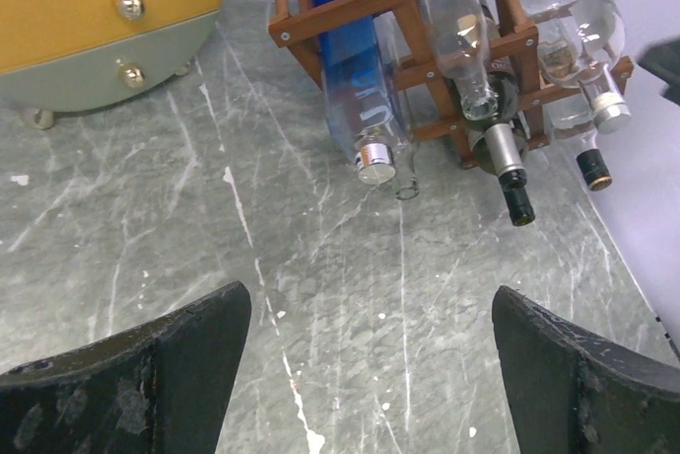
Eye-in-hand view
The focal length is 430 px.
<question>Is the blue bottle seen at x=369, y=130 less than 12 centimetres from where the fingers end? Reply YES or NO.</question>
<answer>NO.</answer>
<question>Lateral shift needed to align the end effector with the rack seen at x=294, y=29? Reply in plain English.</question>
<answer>The arm's lateral step to align the jaws with the rack seen at x=294, y=29 is 7.9 centimetres to the left.</answer>
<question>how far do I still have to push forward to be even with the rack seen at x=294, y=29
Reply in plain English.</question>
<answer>The fingertips would draw even with the rack seen at x=294, y=29 after a forward move of 29.9 centimetres.</answer>
